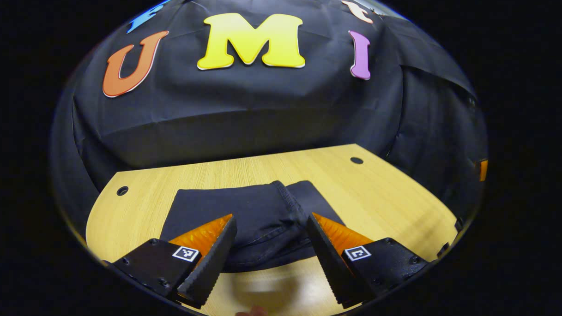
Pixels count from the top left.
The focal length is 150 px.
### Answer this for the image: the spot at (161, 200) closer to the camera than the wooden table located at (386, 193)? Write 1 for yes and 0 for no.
1

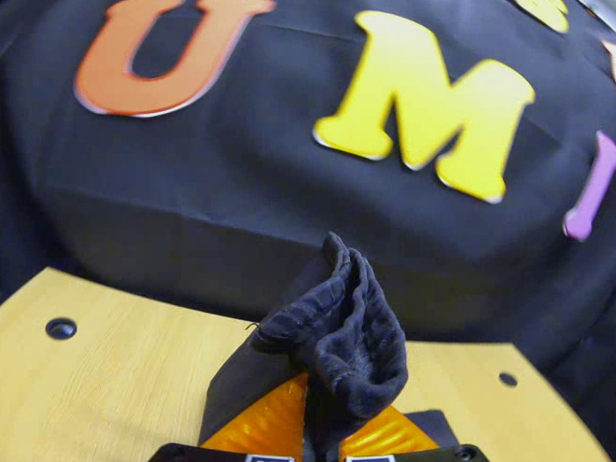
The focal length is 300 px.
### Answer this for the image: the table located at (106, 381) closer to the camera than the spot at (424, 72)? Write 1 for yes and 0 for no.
1

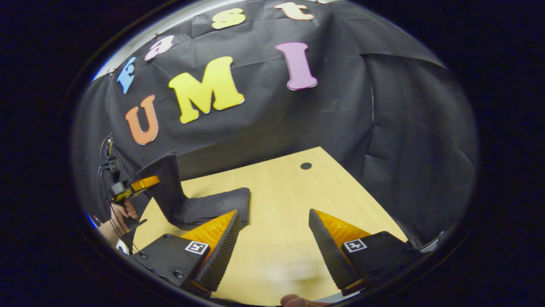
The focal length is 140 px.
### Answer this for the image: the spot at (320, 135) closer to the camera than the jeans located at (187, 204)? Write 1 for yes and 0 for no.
0

